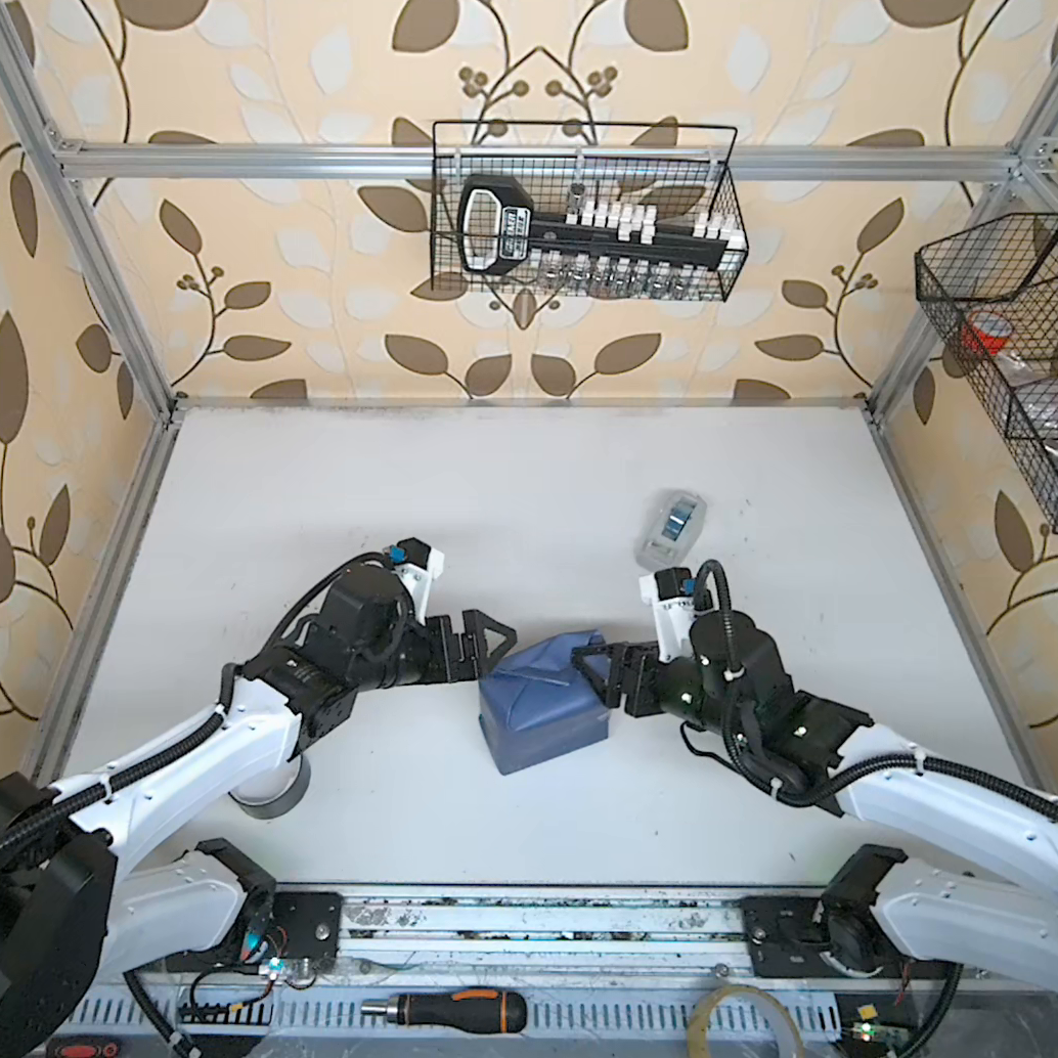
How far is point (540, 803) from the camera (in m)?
0.86
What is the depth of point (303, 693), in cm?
61.0
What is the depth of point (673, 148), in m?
0.93
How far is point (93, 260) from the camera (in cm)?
103.4
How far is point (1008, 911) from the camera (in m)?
0.54
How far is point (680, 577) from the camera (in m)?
0.75
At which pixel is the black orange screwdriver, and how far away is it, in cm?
(502, 1011), 68.9 cm
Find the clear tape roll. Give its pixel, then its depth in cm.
(706, 1008), 70.7 cm
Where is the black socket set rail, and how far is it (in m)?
(592, 241), 0.855 m
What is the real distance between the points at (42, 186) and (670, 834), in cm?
107.4
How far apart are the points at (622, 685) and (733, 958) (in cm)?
29.4
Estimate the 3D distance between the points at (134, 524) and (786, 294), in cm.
101.8
